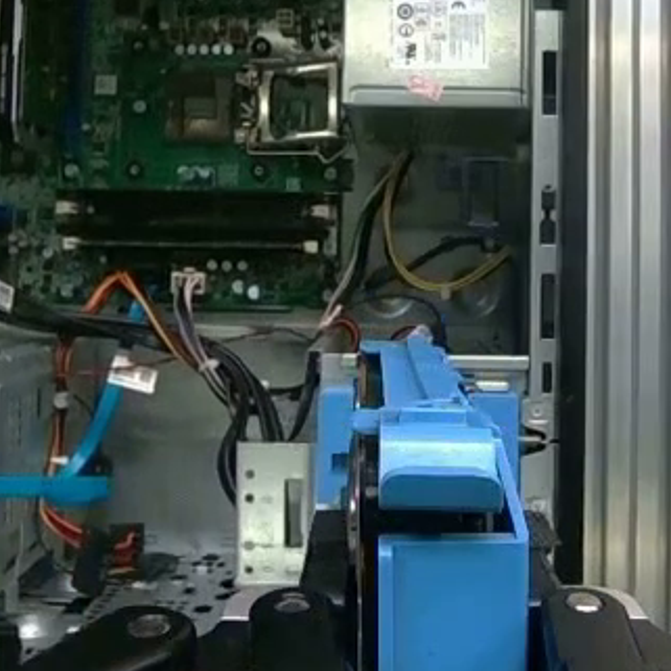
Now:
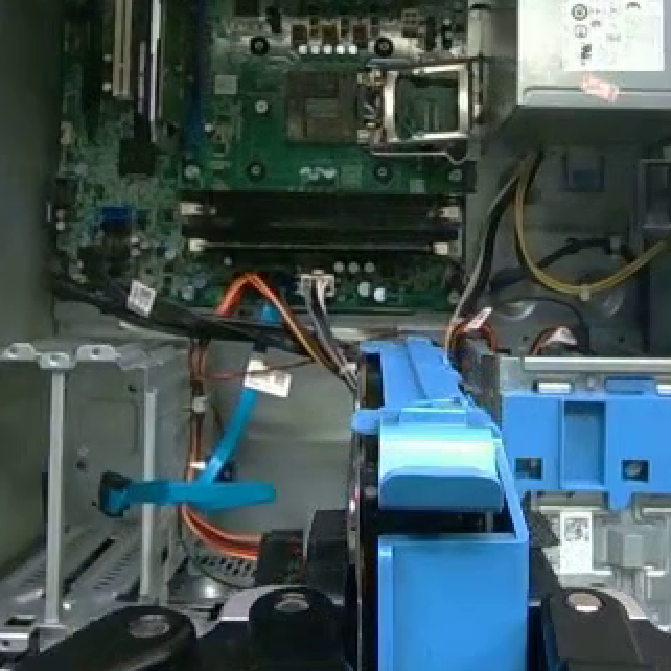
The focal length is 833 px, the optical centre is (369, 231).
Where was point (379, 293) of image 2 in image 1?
[253, 291]
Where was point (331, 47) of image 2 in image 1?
[207, 47]
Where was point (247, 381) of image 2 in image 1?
[111, 377]
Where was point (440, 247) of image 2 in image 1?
[309, 245]
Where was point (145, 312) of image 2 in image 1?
[6, 309]
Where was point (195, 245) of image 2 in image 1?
[68, 243]
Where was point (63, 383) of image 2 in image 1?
out of view
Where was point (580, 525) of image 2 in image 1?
hidden
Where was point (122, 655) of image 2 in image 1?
on the gripper
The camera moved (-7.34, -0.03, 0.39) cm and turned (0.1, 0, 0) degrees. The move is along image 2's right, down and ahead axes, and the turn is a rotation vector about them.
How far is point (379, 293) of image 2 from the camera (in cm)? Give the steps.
In image 1: (253, 291)
Lens distortion: small
Without the rotation = (253, 291) rotated by (-0.1, 0, 0) degrees = (253, 292)
Shift in x = 253 − 379 = -126 px
Pixels from centre = 253 − 369 = -116 px
Depth = (focal length × move right − pixels from centre × move ahead) ÷ shift = (833 × (-7.34) − (-116) × 0.39) ÷ (-126) = (-6114.22 − (-45.24)) ÷ (-126) = -6068.98 ÷ (-126) = 48.2 cm
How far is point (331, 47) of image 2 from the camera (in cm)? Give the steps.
In image 1: (207, 47)
Lens distortion: small
Without the rotation = (207, 47) rotated by (-0.1, 0, 0) degrees = (207, 49)
Shift in x = 207 − 331 = -124 px
Pixels from centre = 207 − 369 = -162 px
Depth = (focal length × move right − pixels from centre × move ahead) ÷ shift = (833 × (-7.34) − (-162) × 0.39) ÷ (-124) = (-6114.22 − (-63.18)) ÷ (-124) = -6051.04 ÷ (-124) = 48.8 cm
